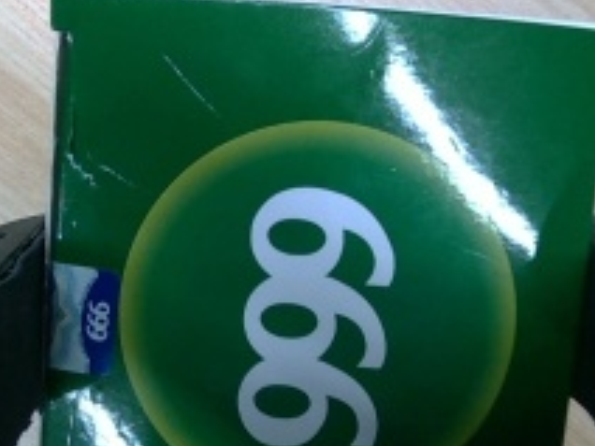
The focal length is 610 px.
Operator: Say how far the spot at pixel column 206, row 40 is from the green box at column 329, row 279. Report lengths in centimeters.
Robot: 3.6cm.
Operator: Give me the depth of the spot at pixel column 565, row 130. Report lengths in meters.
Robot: 0.083m.
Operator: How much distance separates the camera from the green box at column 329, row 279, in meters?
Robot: 0.083m.
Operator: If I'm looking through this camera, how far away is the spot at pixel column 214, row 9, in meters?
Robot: 0.078m.
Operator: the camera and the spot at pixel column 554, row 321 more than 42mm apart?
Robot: Yes.
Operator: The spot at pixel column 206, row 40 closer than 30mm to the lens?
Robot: No.
